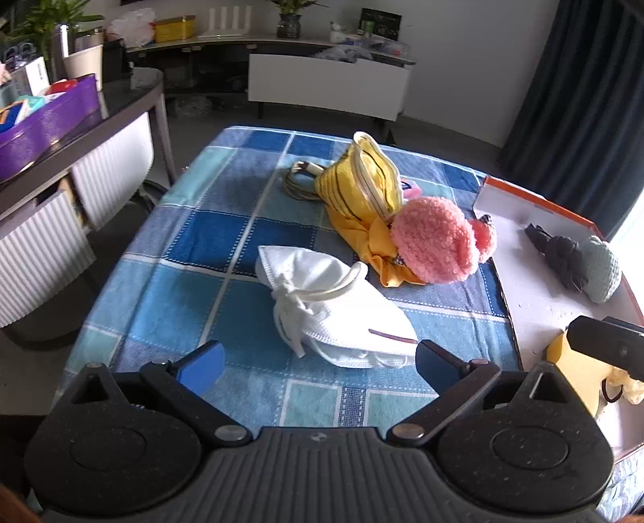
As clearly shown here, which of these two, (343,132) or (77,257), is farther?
(343,132)

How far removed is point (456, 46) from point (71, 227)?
1662 mm

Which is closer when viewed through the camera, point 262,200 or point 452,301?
point 452,301

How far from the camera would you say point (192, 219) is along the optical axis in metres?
0.261

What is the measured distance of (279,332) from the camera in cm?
18.5

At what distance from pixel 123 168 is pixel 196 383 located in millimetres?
527

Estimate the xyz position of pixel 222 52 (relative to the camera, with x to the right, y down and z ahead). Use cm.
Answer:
(-42.9, -97.3, 99.9)

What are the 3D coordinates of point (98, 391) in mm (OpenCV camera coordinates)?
(-72, 38, 72)

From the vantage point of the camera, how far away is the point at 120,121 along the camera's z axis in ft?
1.088

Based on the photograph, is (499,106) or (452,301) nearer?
(452,301)

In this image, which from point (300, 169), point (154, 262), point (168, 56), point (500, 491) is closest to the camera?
point (500, 491)

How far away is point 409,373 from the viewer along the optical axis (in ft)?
0.633

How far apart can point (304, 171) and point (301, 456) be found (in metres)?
0.319

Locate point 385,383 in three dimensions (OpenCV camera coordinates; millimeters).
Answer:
(43, 71, 187)

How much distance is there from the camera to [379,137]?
129.4 centimetres

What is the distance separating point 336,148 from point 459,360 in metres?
0.359

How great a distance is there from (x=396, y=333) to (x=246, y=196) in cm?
20.0

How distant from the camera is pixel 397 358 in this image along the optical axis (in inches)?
6.98

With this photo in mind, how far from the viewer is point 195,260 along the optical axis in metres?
0.232

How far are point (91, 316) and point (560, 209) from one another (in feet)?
1.768

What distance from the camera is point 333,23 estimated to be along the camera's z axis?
0.926 meters

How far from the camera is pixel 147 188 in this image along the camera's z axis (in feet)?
2.777

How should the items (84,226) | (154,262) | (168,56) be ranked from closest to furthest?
(154,262) < (84,226) < (168,56)
